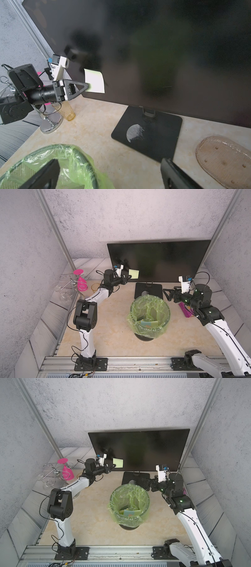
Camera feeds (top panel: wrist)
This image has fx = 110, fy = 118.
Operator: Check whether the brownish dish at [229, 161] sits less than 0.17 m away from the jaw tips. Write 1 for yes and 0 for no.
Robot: 0
